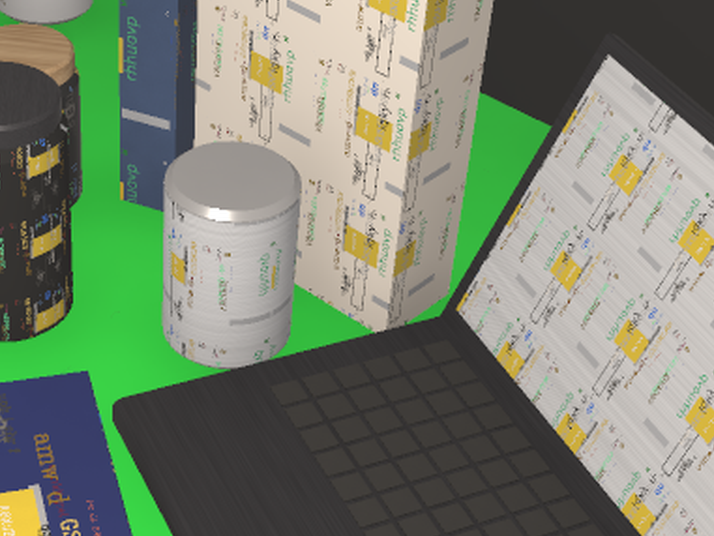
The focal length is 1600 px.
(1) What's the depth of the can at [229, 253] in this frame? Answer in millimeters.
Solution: Maybe 843 millimetres.
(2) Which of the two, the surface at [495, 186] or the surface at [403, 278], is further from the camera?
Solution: The surface at [495, 186], by depth.
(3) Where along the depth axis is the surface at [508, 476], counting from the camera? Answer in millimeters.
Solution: I'd estimate 831 millimetres.
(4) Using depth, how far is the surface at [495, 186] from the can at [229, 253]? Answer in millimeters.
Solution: It comes to 276 millimetres.
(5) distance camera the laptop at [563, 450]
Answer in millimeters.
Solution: Somewhere near 845 millimetres.
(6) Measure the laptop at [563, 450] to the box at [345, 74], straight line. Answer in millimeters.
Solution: Around 230 millimetres, point to point.
